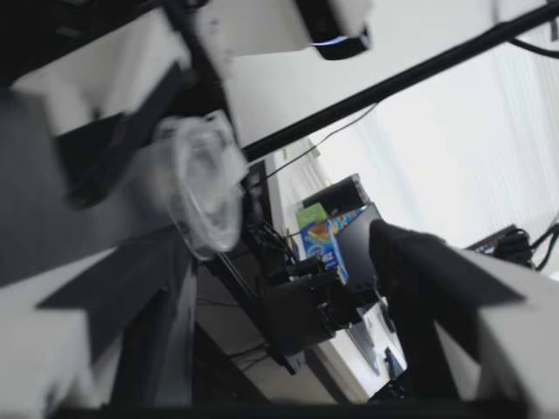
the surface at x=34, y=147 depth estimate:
0.44 m
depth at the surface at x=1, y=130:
0.41 m
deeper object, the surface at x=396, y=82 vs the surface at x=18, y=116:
The surface at x=396, y=82
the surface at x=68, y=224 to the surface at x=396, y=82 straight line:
0.52 m
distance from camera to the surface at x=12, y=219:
0.38 m
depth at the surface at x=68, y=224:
0.44 m
